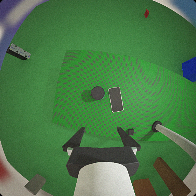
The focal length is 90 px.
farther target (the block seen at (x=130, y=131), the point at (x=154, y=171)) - the point at (x=154, y=171)
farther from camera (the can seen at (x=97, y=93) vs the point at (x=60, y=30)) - the point at (x=60, y=30)
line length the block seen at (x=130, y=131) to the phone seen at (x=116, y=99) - 0.24 m
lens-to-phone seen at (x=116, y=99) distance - 0.54 m
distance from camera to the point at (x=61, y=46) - 1.46 m
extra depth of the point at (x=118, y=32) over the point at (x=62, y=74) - 0.78 m
